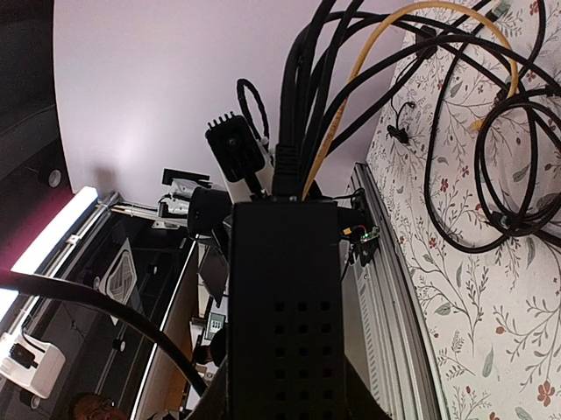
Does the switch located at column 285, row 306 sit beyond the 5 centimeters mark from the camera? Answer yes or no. yes
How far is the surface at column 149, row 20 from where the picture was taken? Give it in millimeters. approx. 582 millimeters
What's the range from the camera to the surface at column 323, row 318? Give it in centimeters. approx. 6.8 centimeters
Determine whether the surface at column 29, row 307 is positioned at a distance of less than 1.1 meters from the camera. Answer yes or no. yes
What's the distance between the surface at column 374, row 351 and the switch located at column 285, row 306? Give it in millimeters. approx. 459 millimeters
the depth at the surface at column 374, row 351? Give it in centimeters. approx. 44.4 centimeters
